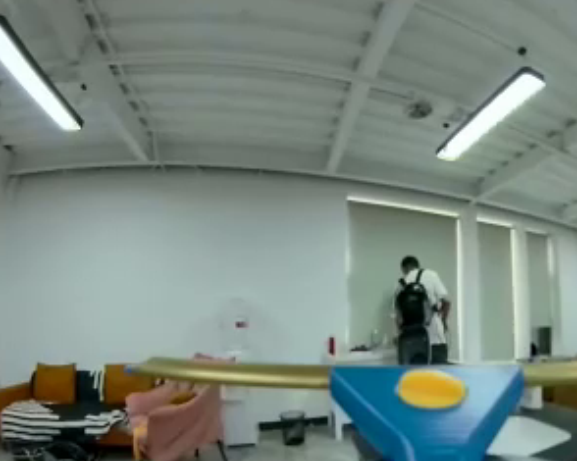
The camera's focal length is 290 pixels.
camera to the spot at pixel [566, 138] distance pls
1. 121cm
2. 78cm
3. 189cm
3.
What's the depth of the spot at pixel [256, 444] in this frame?
1. 232cm
2. 548cm
3. 356cm
1.
Camera-to-spot at pixel [193, 438] range?
1. 89cm
2. 46cm
3. 174cm
3.
